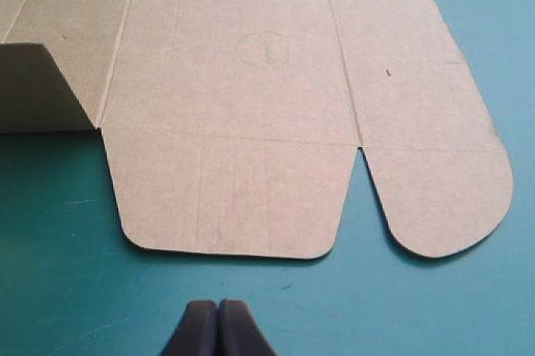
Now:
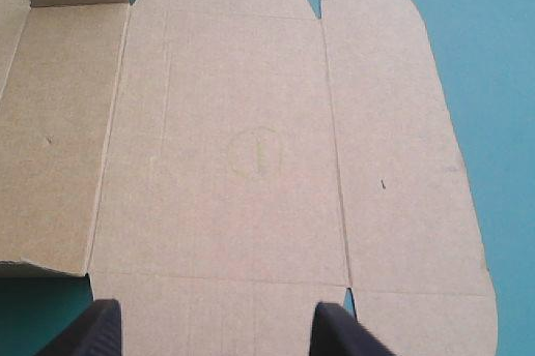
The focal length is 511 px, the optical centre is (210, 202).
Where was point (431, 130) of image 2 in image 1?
[431, 36]
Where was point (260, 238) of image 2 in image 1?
[270, 108]
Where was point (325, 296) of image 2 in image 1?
[336, 152]
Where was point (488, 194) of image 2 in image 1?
[491, 80]
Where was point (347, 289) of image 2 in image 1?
[358, 147]
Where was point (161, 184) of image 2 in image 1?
[172, 69]
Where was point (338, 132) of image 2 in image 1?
[342, 36]
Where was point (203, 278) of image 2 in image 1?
[214, 136]
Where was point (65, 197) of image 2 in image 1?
[79, 75]
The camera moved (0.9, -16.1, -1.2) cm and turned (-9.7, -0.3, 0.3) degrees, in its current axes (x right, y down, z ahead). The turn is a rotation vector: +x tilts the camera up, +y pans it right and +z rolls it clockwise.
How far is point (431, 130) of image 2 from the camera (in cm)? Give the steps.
Same point in image 1: (431, 36)
Lens distortion: small
Corrected for the turn = (431, 36) rotated by (9.7, 0.3, -0.3) degrees = (450, -68)
Parallax in y = -68 - 130 = -198 px
Pixels from centre = -68 - 202 = -270 px
Depth = (focal length * move down - pixels from centre * move ahead) / parallax = (511 * (-16.1) - (-270) * (-1.2)) / (-198) = (-8227.1 - 324) / (-198) = -8551.1 / (-198) = 43.2 cm
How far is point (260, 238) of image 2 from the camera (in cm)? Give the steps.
Same point in image 1: (270, 108)
Lens distortion: small
Corrected for the turn = (270, 108) rotated by (9.7, 0.3, -0.3) degrees = (275, 14)
Parallax in y = 14 - 238 = -224 px
Pixels from centre = 14 - 202 = -188 px
Depth = (focal length * move down - pixels from centre * move ahead) / parallax = (511 * (-16.1) - (-188) * (-1.2)) / (-224) = (-8227.1 - 225.6) / (-224) = -8452.7 / (-224) = 37.7 cm
